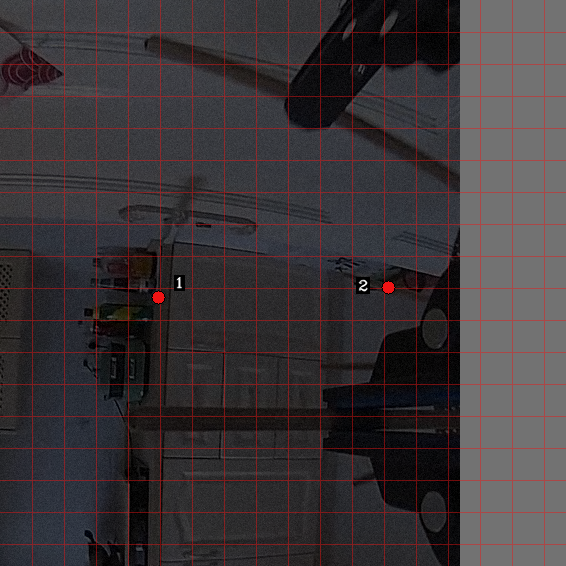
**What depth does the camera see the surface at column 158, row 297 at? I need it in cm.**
164.9

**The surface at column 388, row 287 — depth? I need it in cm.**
135.3

